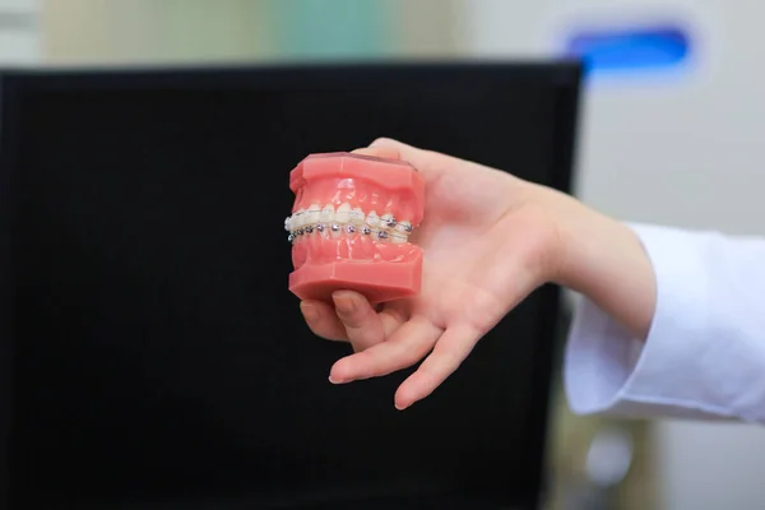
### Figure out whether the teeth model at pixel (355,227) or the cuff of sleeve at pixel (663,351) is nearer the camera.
The teeth model.

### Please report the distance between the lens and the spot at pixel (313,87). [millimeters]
Approximately 855 mm.

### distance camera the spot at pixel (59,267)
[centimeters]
Approximately 87.0 cm.

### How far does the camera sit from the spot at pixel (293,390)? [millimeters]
Approximately 843 mm.

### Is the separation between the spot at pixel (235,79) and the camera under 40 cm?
No.

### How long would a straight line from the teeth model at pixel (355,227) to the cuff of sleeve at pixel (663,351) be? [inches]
Approximately 9.9 in.

